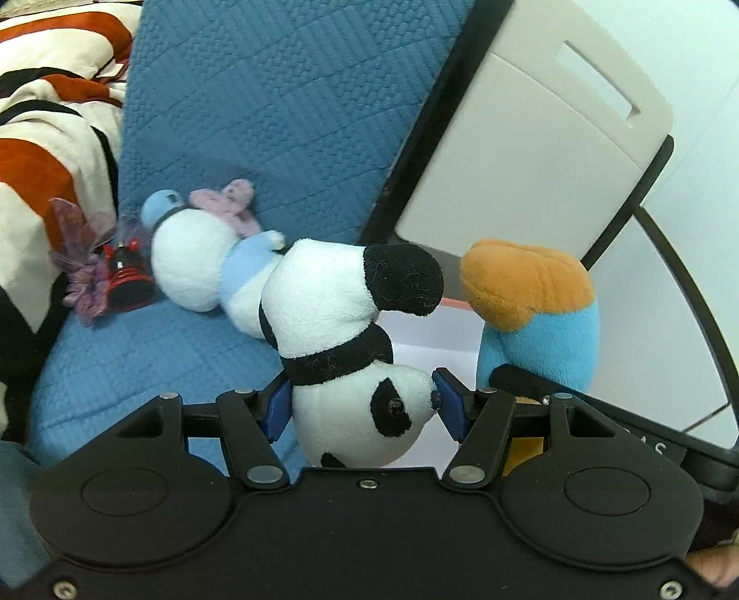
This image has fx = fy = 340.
Input: please estimate depth for the spot at pixel 464,239
A. 14.6 cm
B. 38.4 cm
C. 62.4 cm
D. 23.7 cm
Output: B. 38.4 cm
Input: Estimate the distance from the camera to the spot at pixel 216,44.
A. 27.3 cm
B. 43.9 cm
C. 16.9 cm
D. 10.5 cm
Output: A. 27.3 cm
Input: Tell me how far into the scene the spot at pixel 561,441 sits, measured from the camera.
A. 14.4 cm
B. 7.0 cm
C. 3.4 cm
Output: B. 7.0 cm
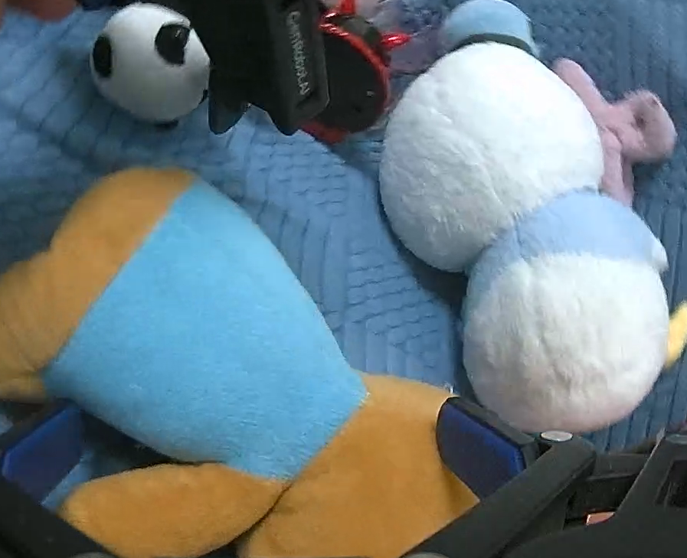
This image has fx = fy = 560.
Input: please estimate depth for the spot at pixel 477,524
A. 14.4 cm
B. 3.3 cm
C. 6.9 cm
D. 30.0 cm
Output: C. 6.9 cm
Input: Estimate the distance from the camera to the spot at pixel 659,418.
A. 69.5 cm
B. 45.8 cm
C. 30.1 cm
Output: C. 30.1 cm
Input: Tell me how far into the scene the spot at pixel 480,40 sits, measured from the camera.
A. 95.0 cm
B. 17.3 cm
C. 53.9 cm
D. 30.5 cm
Output: D. 30.5 cm
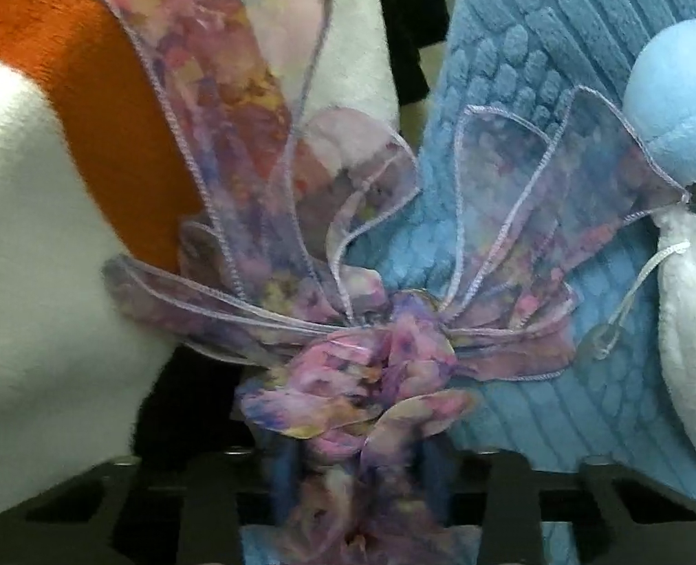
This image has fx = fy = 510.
Input: please estimate depth for the spot at pixel 342,546
A. 11.6 cm
B. 5.4 cm
Output: A. 11.6 cm
Input: Estimate the distance from the camera to the spot at pixel 607,27.
A. 74.1 cm
B. 22.7 cm
C. 41.0 cm
D. 12.5 cm
Output: D. 12.5 cm
Input: Tell me how far into the scene the spot at pixel 507,564 sits, measured from the camera.
A. 10.2 cm
B. 6.1 cm
C. 3.7 cm
Output: B. 6.1 cm
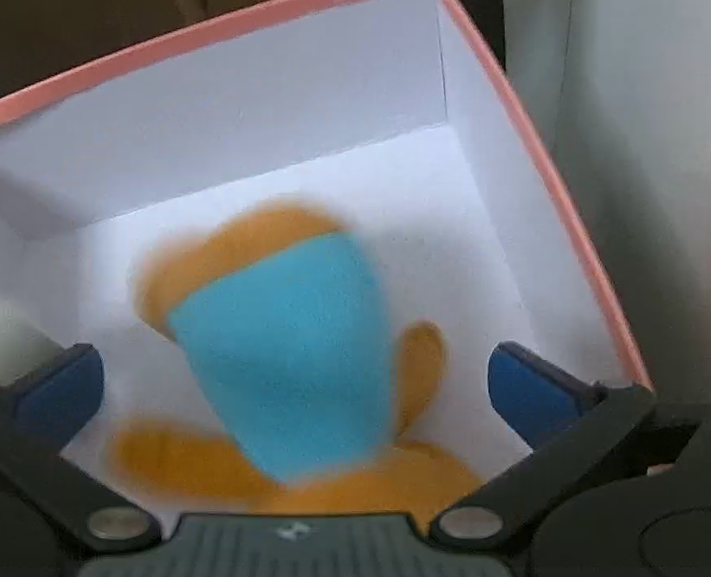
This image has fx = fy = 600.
Input: please estimate depth for the spot at pixel 317,165
A. 161.8 cm
B. 34.8 cm
C. 75.0 cm
D. 349.1 cm
Output: B. 34.8 cm
Input: Estimate the distance from the camera to the spot at pixel 86,290.
A. 10.0 cm
B. 18.3 cm
C. 33.7 cm
Output: C. 33.7 cm
Input: Tell me how far into the scene the spot at pixel 368,115 sits, measured from the camera.
A. 32.7 cm
B. 14.9 cm
Output: A. 32.7 cm
